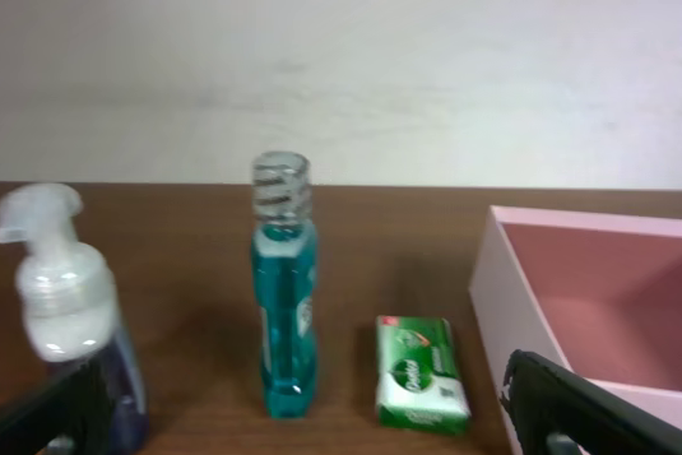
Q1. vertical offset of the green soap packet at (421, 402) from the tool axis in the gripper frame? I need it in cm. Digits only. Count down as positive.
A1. 14.5

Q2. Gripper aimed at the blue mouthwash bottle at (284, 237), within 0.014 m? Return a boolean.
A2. false

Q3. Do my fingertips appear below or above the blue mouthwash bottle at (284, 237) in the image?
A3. below

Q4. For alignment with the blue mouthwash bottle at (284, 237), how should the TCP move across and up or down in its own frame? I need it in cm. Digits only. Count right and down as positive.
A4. -1.5, 2.9

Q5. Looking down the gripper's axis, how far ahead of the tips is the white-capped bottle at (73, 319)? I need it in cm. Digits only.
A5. 9.6

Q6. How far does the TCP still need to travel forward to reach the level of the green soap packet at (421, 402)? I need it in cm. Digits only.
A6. 12.1

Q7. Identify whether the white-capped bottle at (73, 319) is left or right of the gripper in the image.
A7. left

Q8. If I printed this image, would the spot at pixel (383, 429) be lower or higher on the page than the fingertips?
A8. lower

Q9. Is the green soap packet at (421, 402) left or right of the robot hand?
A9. right

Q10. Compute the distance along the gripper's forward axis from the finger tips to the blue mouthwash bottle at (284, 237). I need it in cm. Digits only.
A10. 12.6

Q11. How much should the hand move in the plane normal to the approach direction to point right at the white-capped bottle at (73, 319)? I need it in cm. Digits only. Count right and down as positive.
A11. -12.1, 6.0

